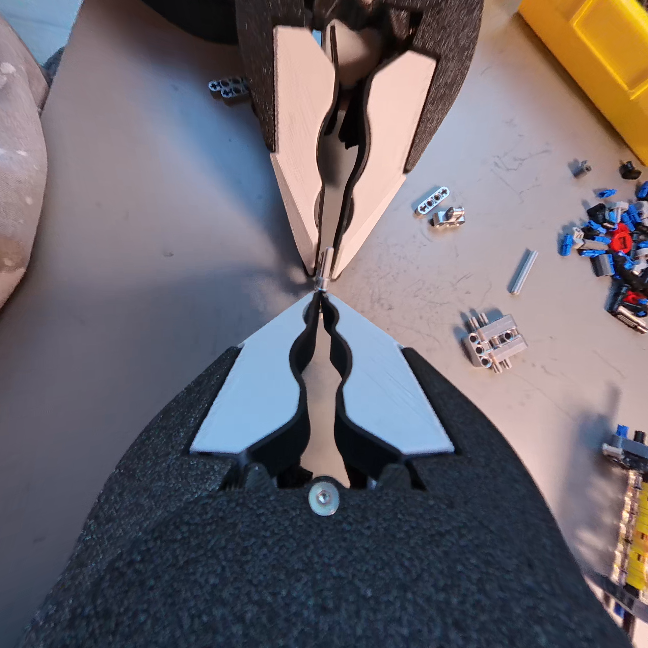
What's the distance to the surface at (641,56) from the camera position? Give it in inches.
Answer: ~7.7 inches
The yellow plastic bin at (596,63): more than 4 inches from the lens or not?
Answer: Yes
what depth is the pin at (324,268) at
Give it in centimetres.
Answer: ~14.5 centimetres
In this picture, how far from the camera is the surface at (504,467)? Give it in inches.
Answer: ~2.4 inches
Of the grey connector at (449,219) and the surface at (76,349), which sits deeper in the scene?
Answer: The grey connector at (449,219)
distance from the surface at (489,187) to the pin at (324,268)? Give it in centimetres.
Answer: ~16.1 centimetres
